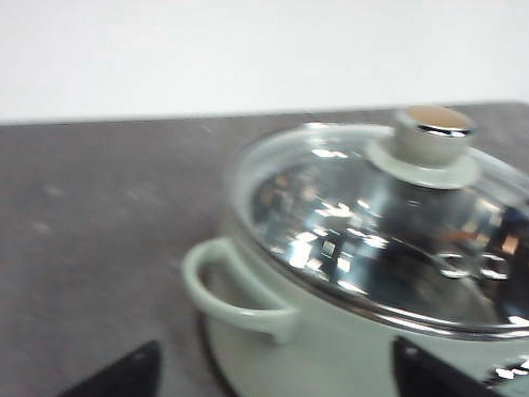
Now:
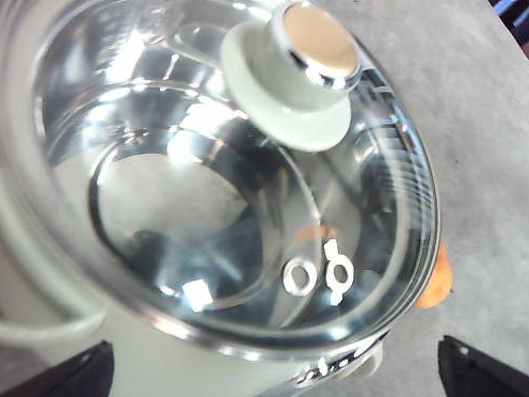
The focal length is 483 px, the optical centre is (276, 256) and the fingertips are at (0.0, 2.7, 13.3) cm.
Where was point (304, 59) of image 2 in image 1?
[426, 126]
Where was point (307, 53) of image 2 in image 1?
[428, 124]
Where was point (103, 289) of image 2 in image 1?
[298, 280]
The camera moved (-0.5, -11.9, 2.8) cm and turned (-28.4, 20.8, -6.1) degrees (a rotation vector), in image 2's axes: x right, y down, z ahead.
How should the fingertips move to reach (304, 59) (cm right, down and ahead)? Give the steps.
In image 1: (426, 126)
Lens distortion: small
Corrected for the turn = (426, 126) rotated by (28.4, -20.8, 6.1) degrees = (291, -170)
Parallax in y = -170 − 59 = -229 px
Pixels from centre = -170 − 256 = -426 px
Depth = (focal length × move down − pixels from centre × move ahead) ÷ parallax = (483 × (-11.9) − (-426) × 2.8) ÷ (-229) = (-5747.7 − (-1192.8)) ÷ (-229) = -4554.9 ÷ (-229) = 19.9 cm
Right of the camera = (x − centre x) × depth ÷ focal length = (304 − 276) × 19.9 ÷ 483 = 1.2 cm
Down from the camera = (y − centre y) × depth ÷ focal length = (59 − 256) × 19.9 ÷ 483 = -8.1 cm
Offset = (right, down, depth) − fingertips = (1.2, -8.1, 19.9) − (0.0, 2.7, 13.3) = (1.2, -10.8, 6.6) cm
Would the fingertips close on that exact spot? no
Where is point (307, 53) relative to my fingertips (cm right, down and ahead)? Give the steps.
In image 1: (428, 124)
Lens distortion: small
Corrected for the turn = (428, 124) rotated by (28.4, -20.8, 6.1) degrees = (294, -172)
Parallax in y = -172 − 53 = -225 px
Pixels from centre = -172 − 256 = -428 px
Depth = (focal length × move down − pixels from centre × move ahead) ÷ parallax = (483 × (-11.9) − (-428) × 2.8) ÷ (-225) = (-5747.7 − (-1198.4)) ÷ (-225) = -4549.3 ÷ (-225) = 20.2 cm
Right of the camera = (x − centre x) × depth ÷ focal length = (307 − 276) × 20.2 ÷ 483 = 1.3 cm
Down from the camera = (y − centre y) × depth ÷ focal length = (53 − 256) × 20.2 ÷ 483 = -8.5 cm
Offset = (right, down, depth) − fingertips = (1.3, -8.5, 20.2) − (0.0, 2.7, 13.3) = (1.3, -11.2, 6.9) cm
Would the fingertips close on that exact spot? no
